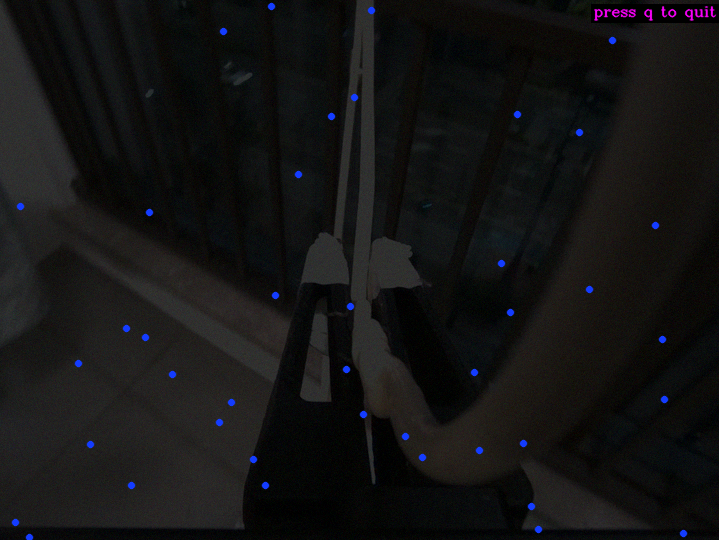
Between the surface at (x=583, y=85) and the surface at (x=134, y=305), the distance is 136 cm.
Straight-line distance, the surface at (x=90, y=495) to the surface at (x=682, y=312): 130 cm.
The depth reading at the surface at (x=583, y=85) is 56 cm.
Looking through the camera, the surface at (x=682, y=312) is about 65 cm away.
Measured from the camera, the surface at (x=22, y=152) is 129 cm away.
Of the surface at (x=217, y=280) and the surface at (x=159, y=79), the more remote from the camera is the surface at (x=217, y=280).
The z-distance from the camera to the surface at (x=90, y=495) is 115 cm.
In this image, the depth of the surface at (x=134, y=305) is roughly 146 cm.
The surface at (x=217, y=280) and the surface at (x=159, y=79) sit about 50 cm from each other.
